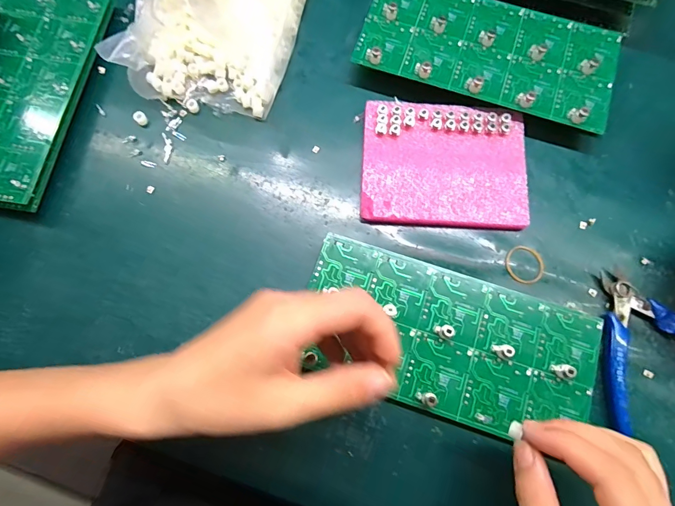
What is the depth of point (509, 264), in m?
0.312
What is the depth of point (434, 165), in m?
0.319
